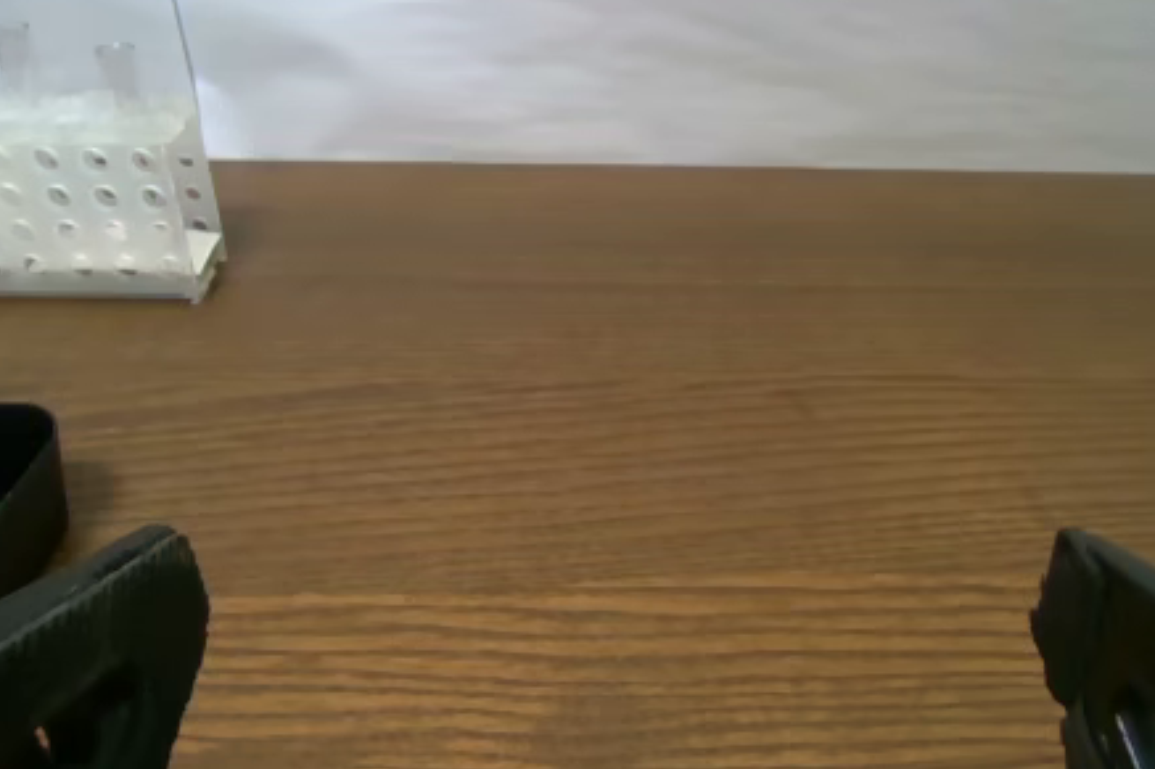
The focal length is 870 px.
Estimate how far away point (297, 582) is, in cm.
30.1
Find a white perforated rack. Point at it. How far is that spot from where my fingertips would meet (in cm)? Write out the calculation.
Where the fingertips would meet: pixel (625, 574), depth: about 9.8 cm
White perforated rack: pixel (1, 199), depth: about 41.0 cm
Forward = object depth - fingertip depth = 41.0 - 9.8 = 31.2 cm
Right of the fingertips: about -29.8 cm
Down from the fingertips: about -8.6 cm
Straight-line distance = sqrt(forward^2 + right^2 + down^2) = sqrt(31.2^2 + (-29.8)^2 + (-8.6)^2) = 44.0 cm
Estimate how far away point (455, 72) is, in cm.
58.4
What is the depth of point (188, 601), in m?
0.096
